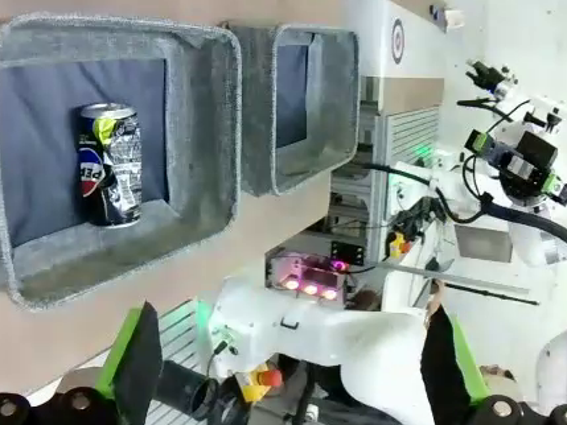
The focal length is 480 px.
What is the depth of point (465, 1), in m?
2.811
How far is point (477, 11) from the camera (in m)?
2.784
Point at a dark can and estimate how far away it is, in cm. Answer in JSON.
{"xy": [110, 130], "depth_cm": 41.3}
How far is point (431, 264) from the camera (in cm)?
253.7
